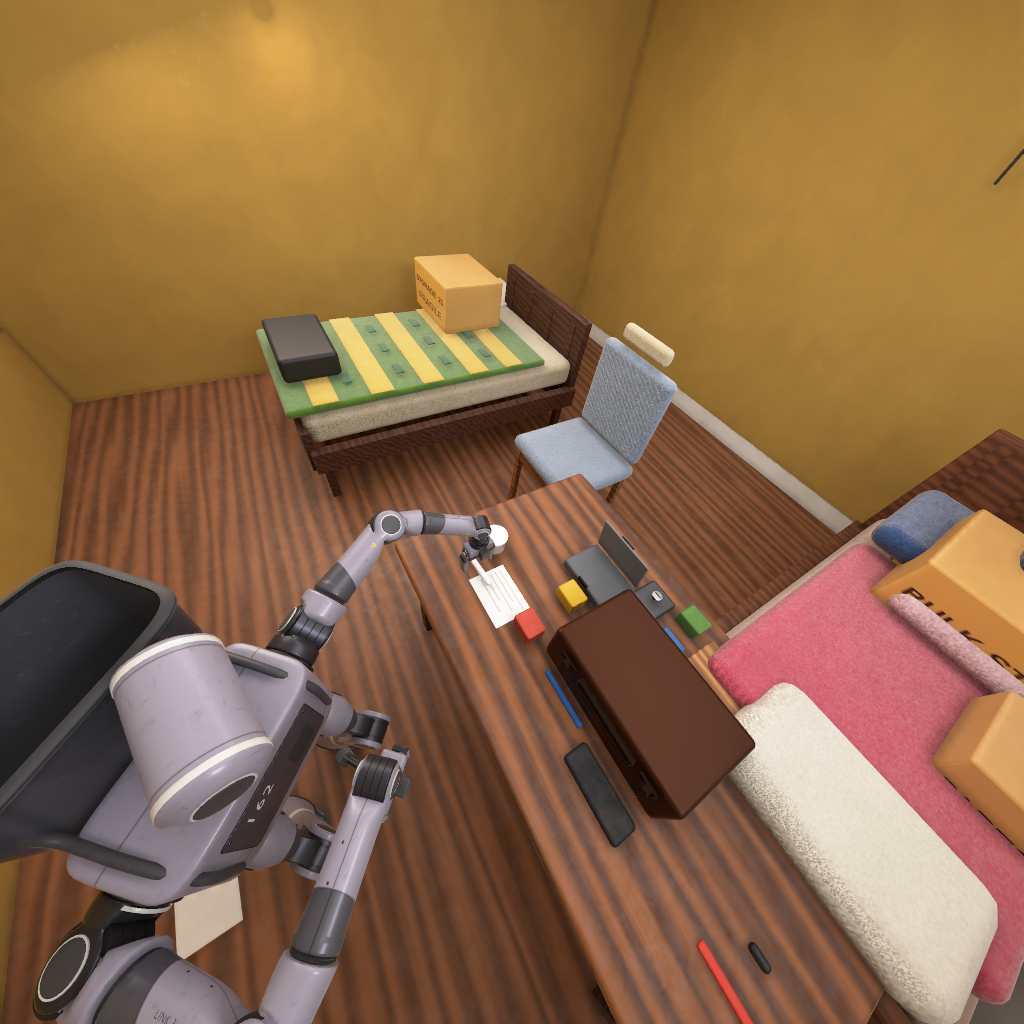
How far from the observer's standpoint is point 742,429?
10.061ft

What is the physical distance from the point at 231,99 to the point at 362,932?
151.50 inches

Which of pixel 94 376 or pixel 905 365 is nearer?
pixel 905 365

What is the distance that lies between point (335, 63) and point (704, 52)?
2358mm

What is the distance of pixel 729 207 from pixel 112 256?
3969mm

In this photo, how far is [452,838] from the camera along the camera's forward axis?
1.426 m

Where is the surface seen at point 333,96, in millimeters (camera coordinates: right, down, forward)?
(-1044, -2431, 2166)

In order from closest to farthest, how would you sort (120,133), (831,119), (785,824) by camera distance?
(785,824) → (120,133) → (831,119)

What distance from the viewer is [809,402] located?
2605 millimetres

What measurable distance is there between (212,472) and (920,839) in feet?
11.227

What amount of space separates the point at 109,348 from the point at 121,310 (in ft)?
0.944

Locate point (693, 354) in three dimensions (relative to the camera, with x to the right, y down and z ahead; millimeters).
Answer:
(1574, -1366, 3211)

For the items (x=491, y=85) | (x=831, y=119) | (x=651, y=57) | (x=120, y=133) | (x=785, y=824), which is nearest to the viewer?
(x=785, y=824)

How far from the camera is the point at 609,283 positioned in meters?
3.711

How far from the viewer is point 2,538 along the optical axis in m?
1.648

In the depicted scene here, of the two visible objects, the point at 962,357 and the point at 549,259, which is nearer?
the point at 962,357

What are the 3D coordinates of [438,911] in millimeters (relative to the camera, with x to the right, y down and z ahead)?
(-259, 1406, 1303)

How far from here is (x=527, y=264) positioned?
3526 millimetres

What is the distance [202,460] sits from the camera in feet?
7.874

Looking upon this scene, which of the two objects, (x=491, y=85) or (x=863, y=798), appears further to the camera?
(x=491, y=85)

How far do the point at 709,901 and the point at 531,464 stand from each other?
168.9 centimetres

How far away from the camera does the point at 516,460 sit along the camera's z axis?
222.8 centimetres

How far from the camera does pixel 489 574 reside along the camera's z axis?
133.8 centimetres
